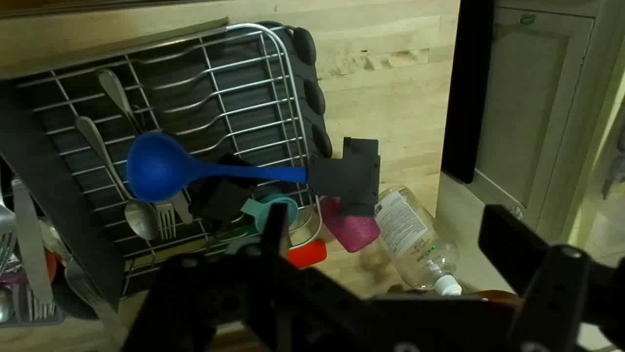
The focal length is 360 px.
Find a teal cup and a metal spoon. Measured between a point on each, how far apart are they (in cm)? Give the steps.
Teal cup: at (257, 208), depth ≈ 51.7 cm
Metal spoon: at (139, 213), depth ≈ 50.9 cm
Difference in the image plane ≈ 16.5 cm
Depth difference = 51.7 − 50.9 = 0.8 cm
Total distance = √(difference in the image plane² + depth difference²) = √(16.5² + 0.8²) = 16.5 cm
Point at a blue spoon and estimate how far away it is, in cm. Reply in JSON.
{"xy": [163, 167], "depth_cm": 43.3}
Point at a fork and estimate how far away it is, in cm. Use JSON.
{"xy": [166, 215], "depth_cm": 53.7}
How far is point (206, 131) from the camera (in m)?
0.500
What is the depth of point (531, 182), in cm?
96.8
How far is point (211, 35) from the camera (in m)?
0.452
